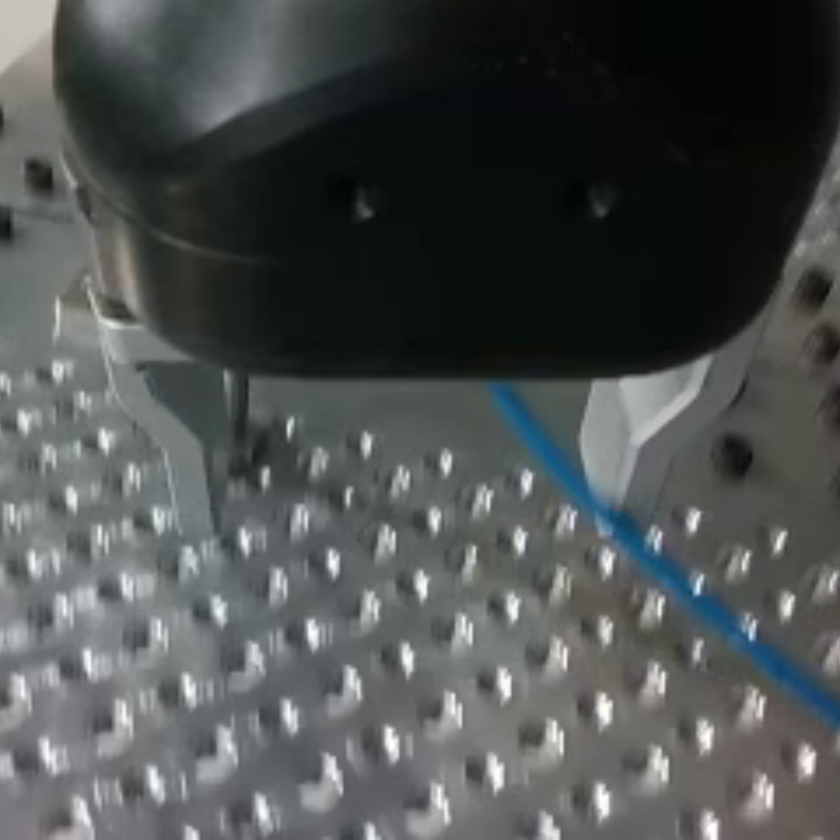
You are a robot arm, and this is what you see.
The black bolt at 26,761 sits 19.5 cm from the camera.
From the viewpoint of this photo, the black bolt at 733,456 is 27.0 cm away.
